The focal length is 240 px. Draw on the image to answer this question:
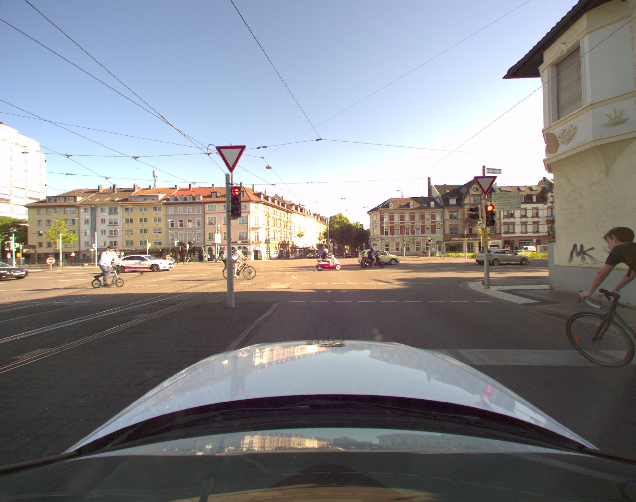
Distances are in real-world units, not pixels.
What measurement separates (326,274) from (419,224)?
161 ft

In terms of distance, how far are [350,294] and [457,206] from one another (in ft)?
195

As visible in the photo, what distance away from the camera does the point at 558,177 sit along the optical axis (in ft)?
24.3

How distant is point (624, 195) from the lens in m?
5.77

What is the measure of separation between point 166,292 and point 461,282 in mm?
12323

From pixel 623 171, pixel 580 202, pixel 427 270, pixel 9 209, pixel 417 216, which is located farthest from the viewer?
pixel 9 209

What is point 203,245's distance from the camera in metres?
58.2

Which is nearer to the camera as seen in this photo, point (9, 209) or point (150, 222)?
point (150, 222)

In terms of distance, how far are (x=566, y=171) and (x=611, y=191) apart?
4.06 ft

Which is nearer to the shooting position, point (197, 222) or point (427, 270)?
point (427, 270)

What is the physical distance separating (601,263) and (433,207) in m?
59.8

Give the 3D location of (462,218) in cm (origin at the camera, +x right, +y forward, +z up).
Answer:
(3354, 5712, 728)

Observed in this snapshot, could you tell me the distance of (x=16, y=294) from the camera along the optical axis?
9456mm

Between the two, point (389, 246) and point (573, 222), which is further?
point (389, 246)

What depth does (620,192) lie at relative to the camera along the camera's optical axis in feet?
19.2

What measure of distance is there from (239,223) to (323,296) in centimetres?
5506

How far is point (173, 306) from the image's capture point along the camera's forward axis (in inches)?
255

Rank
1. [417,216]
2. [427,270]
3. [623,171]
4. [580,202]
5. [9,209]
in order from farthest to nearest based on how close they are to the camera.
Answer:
[9,209]
[417,216]
[427,270]
[580,202]
[623,171]

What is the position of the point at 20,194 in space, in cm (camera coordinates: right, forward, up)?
(-9745, 7691, 1761)

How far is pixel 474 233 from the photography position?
183ft

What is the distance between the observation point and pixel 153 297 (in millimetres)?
7862

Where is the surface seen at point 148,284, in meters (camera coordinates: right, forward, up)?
(-8.33, 11.41, -1.65)

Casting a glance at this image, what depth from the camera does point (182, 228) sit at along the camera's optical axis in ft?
191
